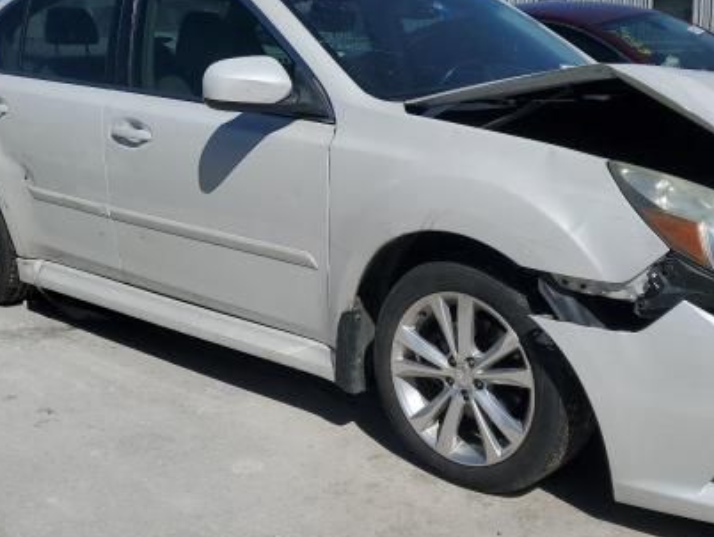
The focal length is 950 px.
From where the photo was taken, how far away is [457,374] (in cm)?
290

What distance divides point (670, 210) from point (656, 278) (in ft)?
0.60

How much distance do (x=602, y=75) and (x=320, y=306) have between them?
1.20 m

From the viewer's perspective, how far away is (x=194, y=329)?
3.68 meters

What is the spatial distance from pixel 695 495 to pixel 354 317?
121 cm

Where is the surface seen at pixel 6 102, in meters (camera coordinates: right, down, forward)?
(-1.57, -0.74, 4.45)

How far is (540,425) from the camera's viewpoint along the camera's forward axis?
8.84ft

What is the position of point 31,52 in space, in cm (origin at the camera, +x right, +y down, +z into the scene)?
(-147, -98, 448)

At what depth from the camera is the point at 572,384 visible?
2633 millimetres

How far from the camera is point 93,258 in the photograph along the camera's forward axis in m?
4.17

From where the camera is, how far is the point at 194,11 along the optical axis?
3723mm

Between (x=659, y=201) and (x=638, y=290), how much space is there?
0.24 m

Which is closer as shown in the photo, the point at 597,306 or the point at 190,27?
the point at 597,306

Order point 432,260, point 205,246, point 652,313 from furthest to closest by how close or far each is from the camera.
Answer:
point 205,246
point 432,260
point 652,313

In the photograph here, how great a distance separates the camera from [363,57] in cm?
333

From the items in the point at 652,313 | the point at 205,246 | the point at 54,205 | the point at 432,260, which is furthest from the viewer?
the point at 54,205

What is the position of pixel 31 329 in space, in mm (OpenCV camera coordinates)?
(-1539, 293, 4653)

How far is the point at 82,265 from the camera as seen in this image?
14.1 feet

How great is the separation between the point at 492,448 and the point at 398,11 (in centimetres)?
178

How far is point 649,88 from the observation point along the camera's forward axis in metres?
2.60

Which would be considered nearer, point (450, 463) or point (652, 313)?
point (652, 313)

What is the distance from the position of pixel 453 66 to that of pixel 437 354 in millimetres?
1165

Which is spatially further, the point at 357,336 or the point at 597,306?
the point at 357,336
